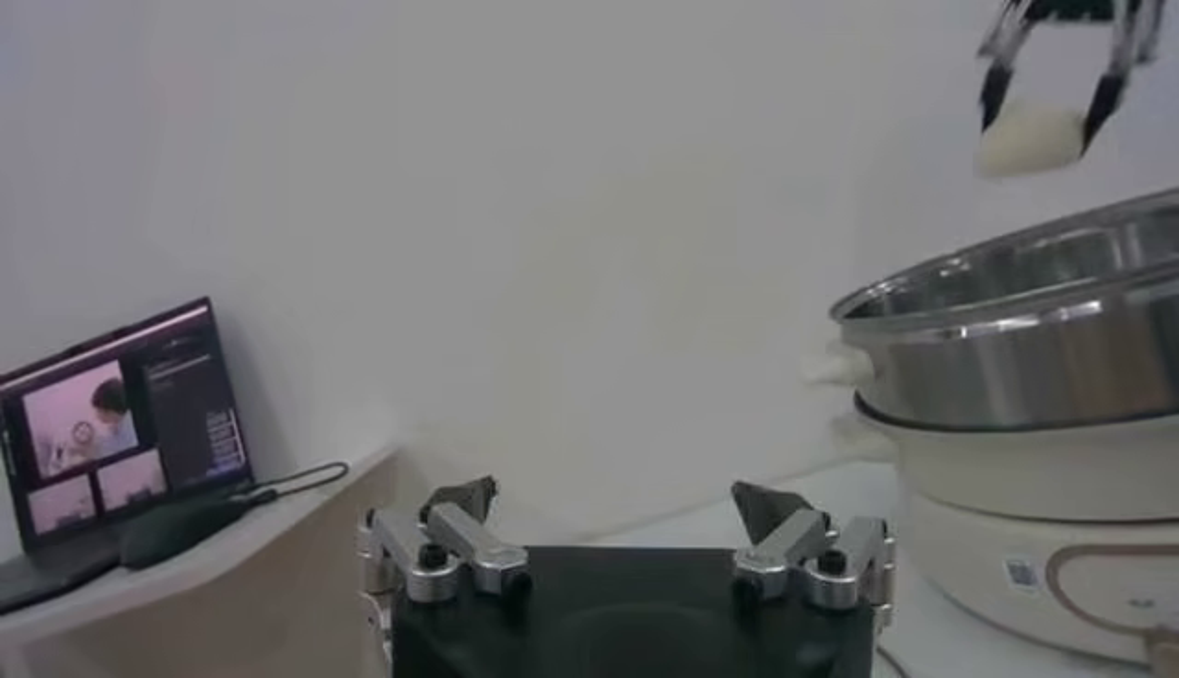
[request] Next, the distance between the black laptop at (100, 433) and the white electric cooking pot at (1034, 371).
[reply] Around 1058 millimetres
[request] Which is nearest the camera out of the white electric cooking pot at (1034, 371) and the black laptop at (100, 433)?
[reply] The white electric cooking pot
